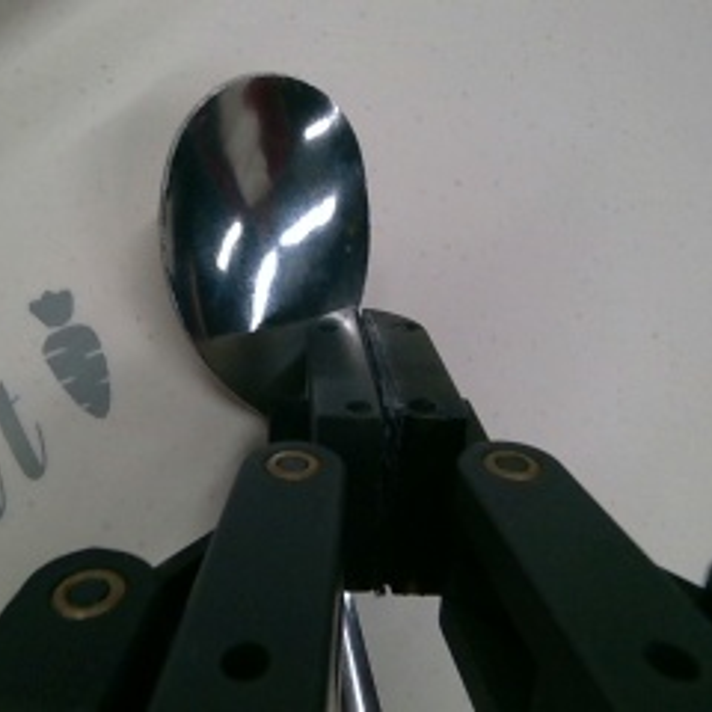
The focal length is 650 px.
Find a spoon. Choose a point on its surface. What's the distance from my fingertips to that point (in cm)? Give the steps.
Where the fingertips would meet: at (354, 367), depth ≈ 11.2 cm
Spoon: at (262, 194), depth ≈ 8.7 cm
Forward = object depth − fingertip depth = 8.7 − 11.2 = -2.5 cm
Right of the fingertips ≈ -1.4 cm
Down from the fingertips ≈ -2.4 cm
Distance = √(forward² + right² + down²) = √((-2.5)² + (-1.4)² + (-2.4)²) = 3.7 cm
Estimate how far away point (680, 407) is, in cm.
14.3
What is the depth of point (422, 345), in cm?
9.2
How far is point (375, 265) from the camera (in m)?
0.119
